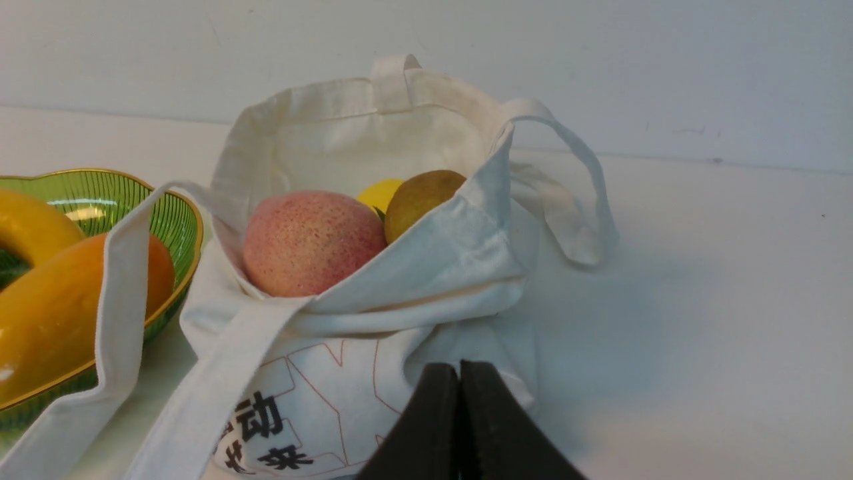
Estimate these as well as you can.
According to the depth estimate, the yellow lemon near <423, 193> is 12.1 inches from the camera.
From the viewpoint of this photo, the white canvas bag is 9.6 inches away.
